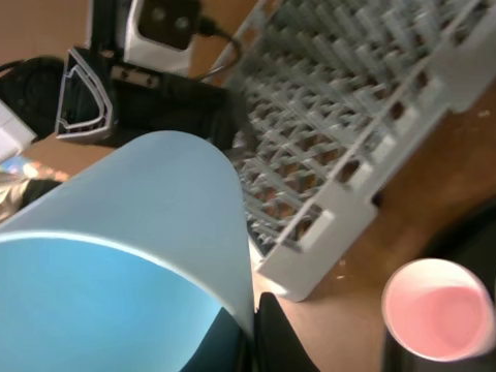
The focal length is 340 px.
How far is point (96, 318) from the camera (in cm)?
11.1
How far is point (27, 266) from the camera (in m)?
0.09
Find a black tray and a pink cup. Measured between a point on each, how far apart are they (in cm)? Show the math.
Black tray: at (473, 242), depth ≈ 33.7 cm
Pink cup: at (438, 315), depth ≈ 31.6 cm
Difference across the image ≈ 8.1 cm
Depth difference = 33.7 - 31.6 = 2.1 cm
Straight-line distance = sqrt(difference across the image^2 + depth difference^2) = sqrt(8.1^2 + 2.1^2) = 8.4 cm
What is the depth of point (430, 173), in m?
0.40
